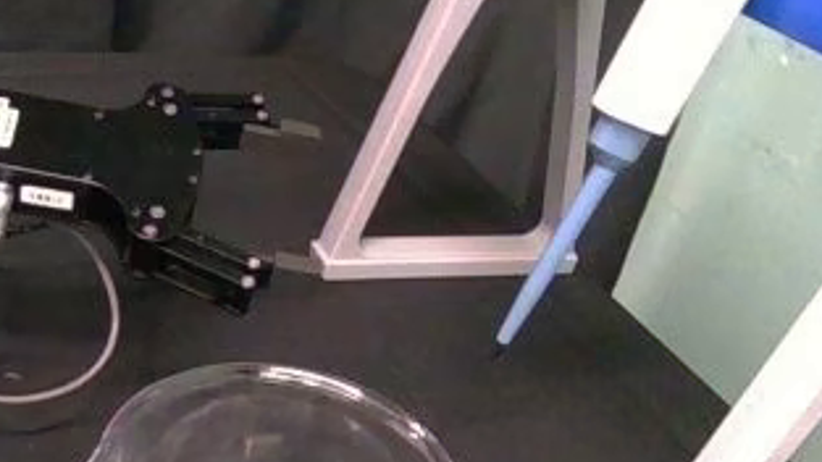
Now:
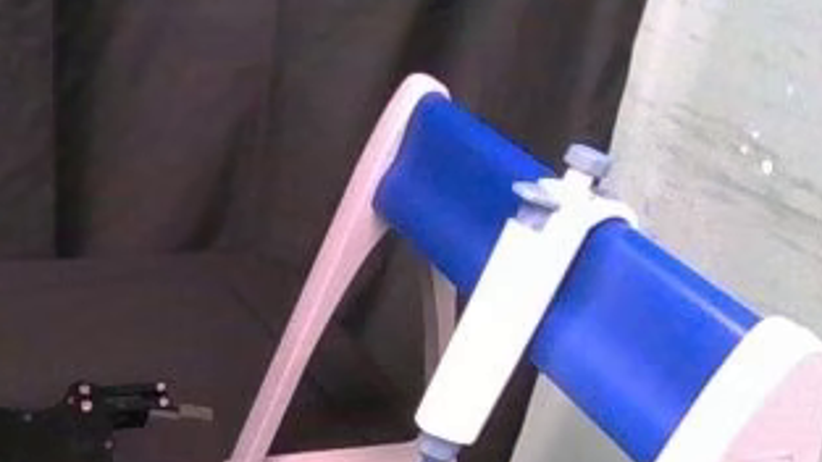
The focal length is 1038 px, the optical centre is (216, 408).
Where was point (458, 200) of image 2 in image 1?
out of view
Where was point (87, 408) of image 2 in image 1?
[172, 112]
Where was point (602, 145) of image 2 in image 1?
out of view
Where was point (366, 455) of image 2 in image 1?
[474, 244]
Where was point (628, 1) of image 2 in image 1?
out of view
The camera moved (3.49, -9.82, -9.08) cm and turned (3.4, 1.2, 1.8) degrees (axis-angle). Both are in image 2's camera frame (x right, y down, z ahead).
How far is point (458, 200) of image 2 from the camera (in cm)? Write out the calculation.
In image 1: out of view, so can't triangulate
Depth by eye ≈ 51.9 cm
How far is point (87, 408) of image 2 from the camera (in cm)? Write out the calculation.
In image 1: (172, 112)
Lens distortion: small
With the camera's turn undone = (172, 112) rotated by (-3.4, -1.2, -1.8) degrees = (143, 179)
Parallax in y = 179 - 408 = -229 px
Pixels from centre = 179 - 408 = -229 px
Depth = (focal length × move down - pixels from centre × move ahead) / parallax = (1038 × (-9.82) - (-229) × (-9.08)) / (-229) = (-10193.16 - 2079.32) / (-229) = -12272.48 / (-229) = 53.6 cm
